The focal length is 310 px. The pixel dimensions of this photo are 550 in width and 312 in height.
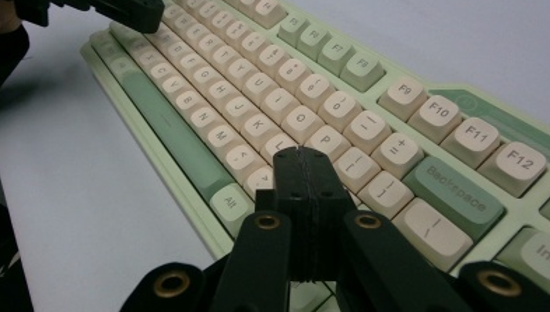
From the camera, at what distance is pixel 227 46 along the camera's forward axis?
0.20 meters

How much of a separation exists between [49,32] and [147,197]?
0.824 ft

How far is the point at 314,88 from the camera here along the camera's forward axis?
0.17 meters

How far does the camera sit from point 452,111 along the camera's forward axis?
14.1 cm

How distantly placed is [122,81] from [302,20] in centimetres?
13.0

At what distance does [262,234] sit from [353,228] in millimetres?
19

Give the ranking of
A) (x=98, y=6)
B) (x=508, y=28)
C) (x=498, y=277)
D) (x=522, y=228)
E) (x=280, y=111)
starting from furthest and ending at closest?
(x=508, y=28)
(x=98, y=6)
(x=280, y=111)
(x=522, y=228)
(x=498, y=277)

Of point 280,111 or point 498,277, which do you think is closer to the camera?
point 498,277

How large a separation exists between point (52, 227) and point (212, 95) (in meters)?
0.13

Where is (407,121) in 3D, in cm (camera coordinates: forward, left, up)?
(15.5, -6.8, 1.8)

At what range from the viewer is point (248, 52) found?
0.642 ft

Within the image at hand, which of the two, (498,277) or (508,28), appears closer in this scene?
(498,277)

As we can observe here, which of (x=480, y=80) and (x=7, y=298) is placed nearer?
(x=480, y=80)

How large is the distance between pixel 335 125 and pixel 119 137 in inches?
6.12

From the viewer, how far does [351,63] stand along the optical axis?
0.17 m

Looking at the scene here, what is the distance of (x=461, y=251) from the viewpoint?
0.12m

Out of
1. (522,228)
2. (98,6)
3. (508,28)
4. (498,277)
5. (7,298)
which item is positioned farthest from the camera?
(7,298)

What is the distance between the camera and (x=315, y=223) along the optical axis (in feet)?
0.25

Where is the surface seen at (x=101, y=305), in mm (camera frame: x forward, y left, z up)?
(158, 91, -79)

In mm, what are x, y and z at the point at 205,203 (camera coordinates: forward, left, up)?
(155, 36, -24)

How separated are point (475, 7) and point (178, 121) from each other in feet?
0.76

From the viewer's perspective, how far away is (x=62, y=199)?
198mm

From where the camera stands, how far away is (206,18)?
0.22 m
